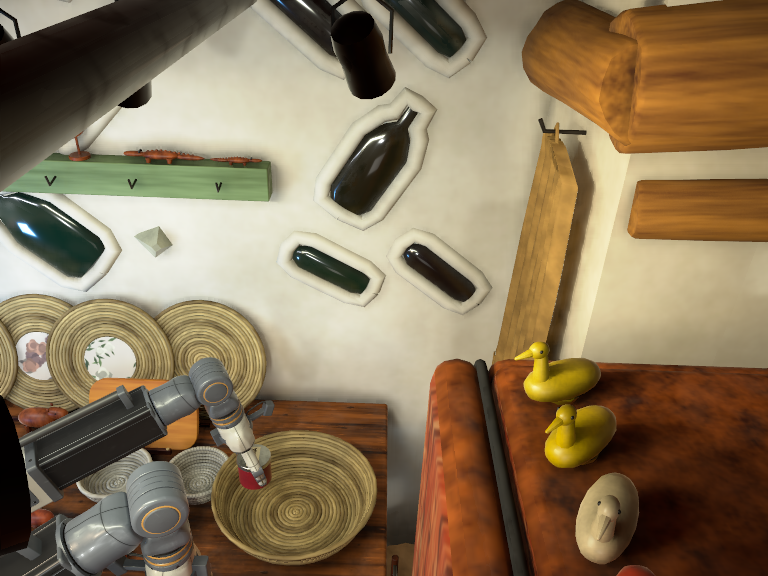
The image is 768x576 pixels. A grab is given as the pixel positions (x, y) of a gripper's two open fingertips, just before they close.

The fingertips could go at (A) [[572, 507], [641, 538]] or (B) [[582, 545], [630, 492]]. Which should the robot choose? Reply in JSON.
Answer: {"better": "A", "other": "blocked"}

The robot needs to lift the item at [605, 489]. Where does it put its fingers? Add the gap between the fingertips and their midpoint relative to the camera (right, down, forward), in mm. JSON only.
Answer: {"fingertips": [[569, 499], [647, 537]], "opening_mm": 69, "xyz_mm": [195, 201, 565]}

